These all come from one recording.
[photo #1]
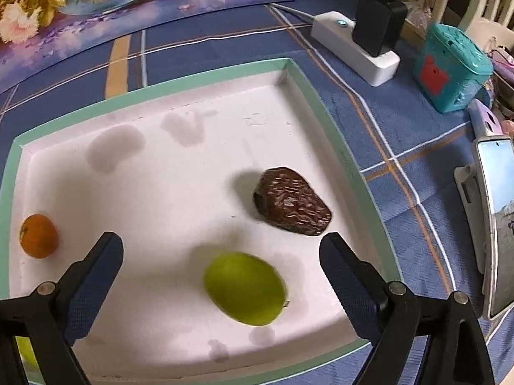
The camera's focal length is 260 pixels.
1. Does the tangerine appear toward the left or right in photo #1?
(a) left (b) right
(a)
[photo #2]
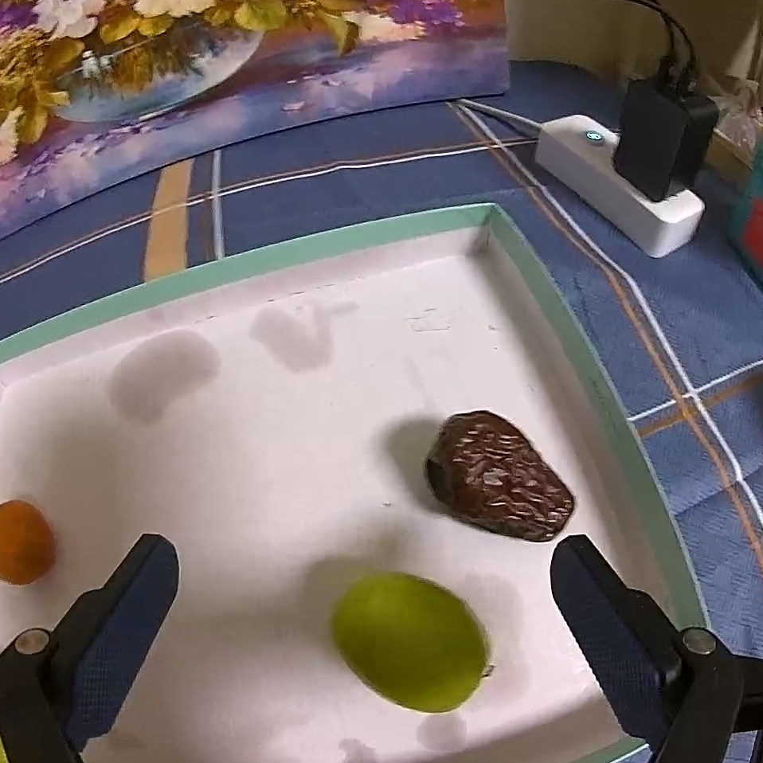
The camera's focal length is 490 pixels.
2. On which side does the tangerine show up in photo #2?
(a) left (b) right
(a)
